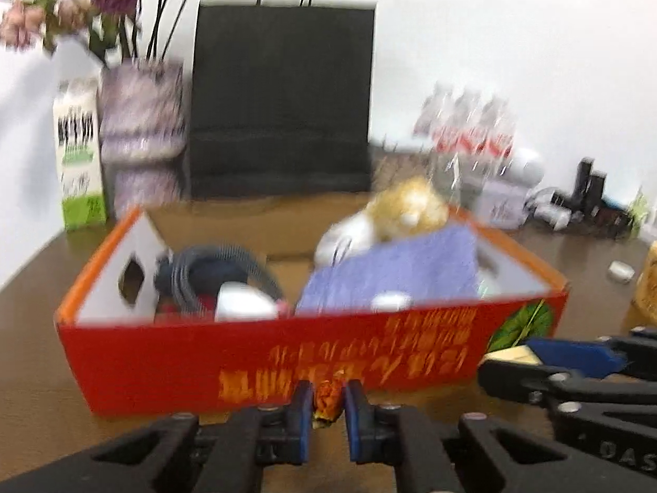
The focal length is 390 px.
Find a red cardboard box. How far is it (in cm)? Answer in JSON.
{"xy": [133, 362], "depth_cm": 19.1}
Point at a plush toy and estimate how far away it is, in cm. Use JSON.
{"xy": [407, 210], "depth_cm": 33.1}
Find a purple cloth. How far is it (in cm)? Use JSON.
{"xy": [433, 266], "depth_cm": 29.0}
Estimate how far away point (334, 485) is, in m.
0.186
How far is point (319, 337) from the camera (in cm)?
20.8
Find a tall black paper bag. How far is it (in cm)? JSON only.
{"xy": [282, 80], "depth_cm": 48.6}
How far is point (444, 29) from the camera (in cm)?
57.7
